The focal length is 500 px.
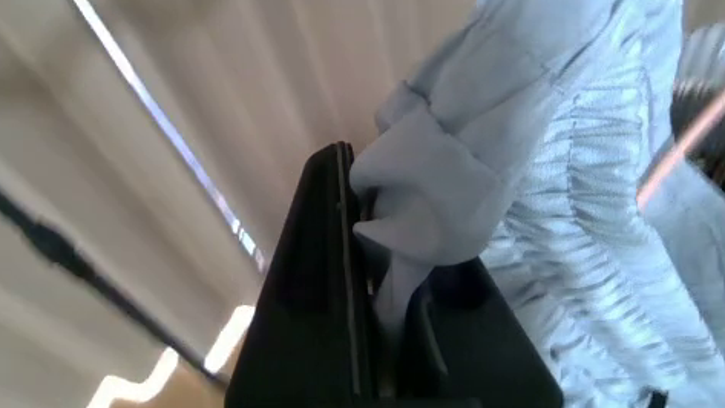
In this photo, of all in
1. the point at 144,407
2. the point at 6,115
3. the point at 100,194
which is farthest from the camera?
the point at 144,407

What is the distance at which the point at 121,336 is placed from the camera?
1.101 meters

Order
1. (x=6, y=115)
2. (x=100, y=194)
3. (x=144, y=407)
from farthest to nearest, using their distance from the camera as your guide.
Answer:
(x=144, y=407), (x=100, y=194), (x=6, y=115)

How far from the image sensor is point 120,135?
0.764m

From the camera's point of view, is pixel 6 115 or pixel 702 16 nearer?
pixel 6 115

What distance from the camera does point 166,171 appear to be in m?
0.835

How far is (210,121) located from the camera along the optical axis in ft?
2.684

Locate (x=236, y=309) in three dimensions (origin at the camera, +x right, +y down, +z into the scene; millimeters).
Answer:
(-311, 258, 1220)

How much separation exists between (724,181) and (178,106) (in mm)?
1201

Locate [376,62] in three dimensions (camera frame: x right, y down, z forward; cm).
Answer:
(2.3, -25.0, 87.1)

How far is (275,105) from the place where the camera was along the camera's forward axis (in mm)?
844

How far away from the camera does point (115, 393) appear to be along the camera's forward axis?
49.46 inches

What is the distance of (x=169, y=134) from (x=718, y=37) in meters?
1.062

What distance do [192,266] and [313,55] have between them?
541 mm

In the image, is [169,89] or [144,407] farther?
[144,407]

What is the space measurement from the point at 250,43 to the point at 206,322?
2.339 feet

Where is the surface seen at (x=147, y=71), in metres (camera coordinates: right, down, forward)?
(-0.312, -0.193, 0.694)

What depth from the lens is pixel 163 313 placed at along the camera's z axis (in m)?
1.059

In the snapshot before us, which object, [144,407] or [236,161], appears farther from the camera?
[144,407]

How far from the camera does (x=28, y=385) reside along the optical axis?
3.591ft

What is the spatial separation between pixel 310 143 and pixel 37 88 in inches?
17.82

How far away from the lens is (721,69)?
1.063 meters

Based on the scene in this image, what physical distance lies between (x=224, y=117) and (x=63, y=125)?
9.79 inches
